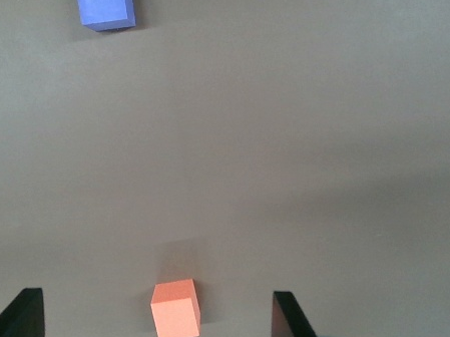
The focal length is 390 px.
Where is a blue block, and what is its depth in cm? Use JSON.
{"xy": [105, 0], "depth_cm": 48.0}
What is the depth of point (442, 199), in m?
0.57
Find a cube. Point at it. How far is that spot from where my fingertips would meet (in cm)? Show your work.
Where the fingertips would meet: pixel (161, 298), depth ≈ 16.4 cm
Cube: pixel (174, 301), depth ≈ 56.0 cm
Ahead = object depth − fingertip depth = 56.0 − 16.4 = 39.6 cm
Right of the fingertips ≈ -0.7 cm
Down from the fingertips ≈ 14.9 cm
Distance = √(ahead² + right² + down²) = √(39.6² + (-0.7)² + 14.9²) = 42.3 cm
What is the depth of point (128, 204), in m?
0.59
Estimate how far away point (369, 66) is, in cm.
53.9
